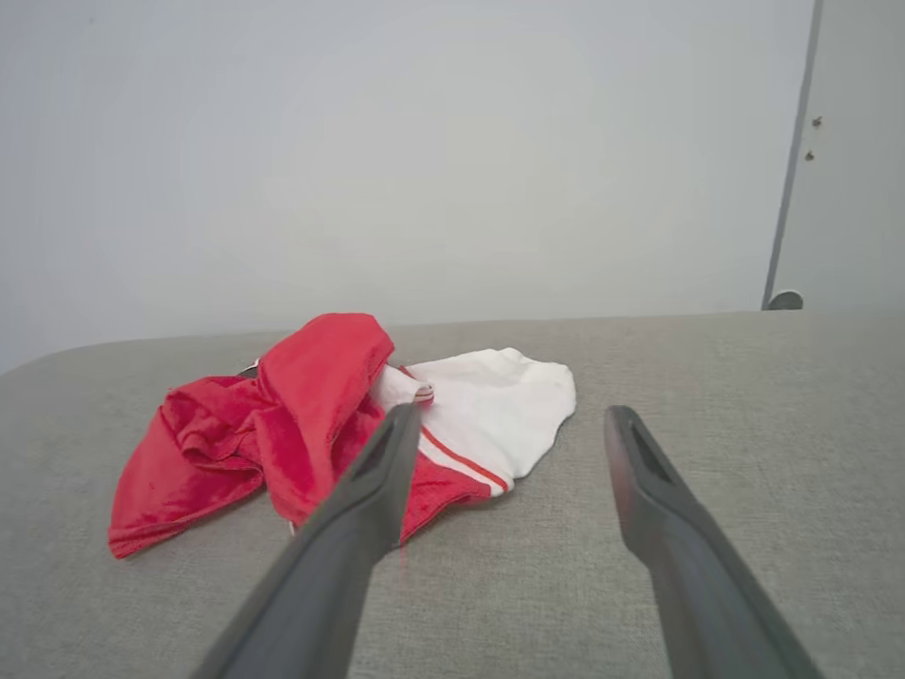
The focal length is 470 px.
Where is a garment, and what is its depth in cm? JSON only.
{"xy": [276, 428], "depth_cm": 26.3}
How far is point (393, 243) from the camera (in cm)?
64.7
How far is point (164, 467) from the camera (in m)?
0.274
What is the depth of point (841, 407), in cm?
30.2
